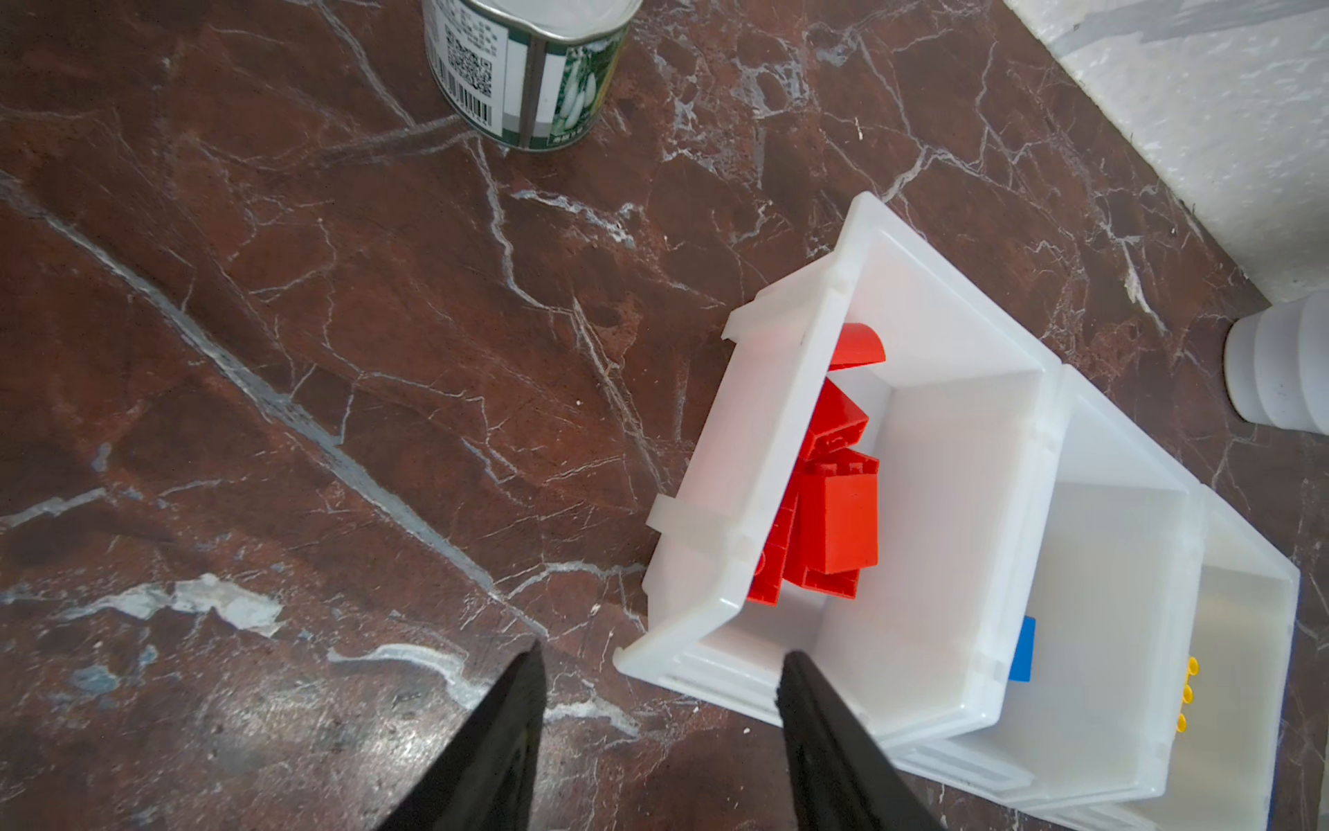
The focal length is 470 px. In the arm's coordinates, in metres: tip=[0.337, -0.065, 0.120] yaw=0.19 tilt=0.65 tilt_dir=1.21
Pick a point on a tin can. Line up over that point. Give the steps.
Tin can: at (523, 59)
Going straight down, the gripper lands at: (559, 563)
Offset right in the image: about -0.024 m
Offset up in the image: about 0.163 m
Image right, in the arm's axes = (cos(yaw), sin(yaw)) = (cos(0.19), sin(0.19)) = (0.982, 0.189)
Image up, in the arm's axes = (-sin(yaw), cos(yaw)) = (-0.189, 0.982)
Move = offset right * image right + offset up * image up = -0.024 * (0.982, 0.189) + 0.163 * (-0.189, 0.982) = (-0.054, 0.156) m
New position = tip + move = (0.337, -0.065) + (-0.054, 0.156) = (0.283, 0.091) m
Distance to move = sqrt((-0.054)^2 + 0.156^2) = 0.165 m
Lined up to begin with (within 0.02 m)? 0.165 >= 0.02, so no
